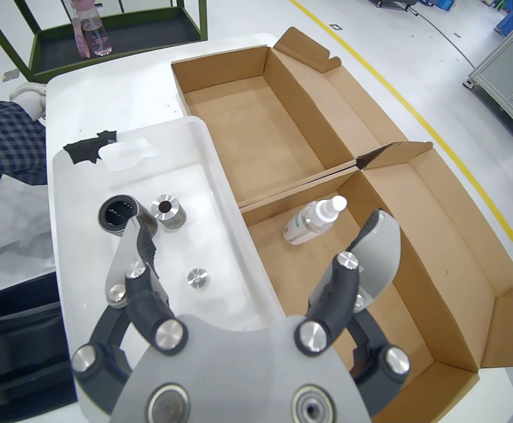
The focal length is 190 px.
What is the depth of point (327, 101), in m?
0.387
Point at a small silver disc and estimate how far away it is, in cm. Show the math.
Position in the image: (199, 277)
Endpoints: (189, 274), (208, 283)
Size in the image = √((208 − 189)² + (283 − 274)²) = 21 px
Physical size ≈ 2.7 cm
Depth = focal length × physical size ÷ size in the image = 190 × 2.7 ÷ 21 = 24.4 cm
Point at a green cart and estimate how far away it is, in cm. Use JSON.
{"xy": [120, 24], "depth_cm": 77.4}
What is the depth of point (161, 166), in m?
0.322
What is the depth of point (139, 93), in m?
0.401
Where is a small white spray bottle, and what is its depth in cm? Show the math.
Position in the image: (315, 222)
Endpoints: (303, 206), (326, 231)
Size in the image = √((326 − 303)² + (231 − 206)²) = 34 px
Physical size ≈ 3.9 cm
Depth = focal length × physical size ÷ size in the image = 190 × 3.9 ÷ 34 = 21.8 cm
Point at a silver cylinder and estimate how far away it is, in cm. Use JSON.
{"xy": [168, 209], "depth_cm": 27.0}
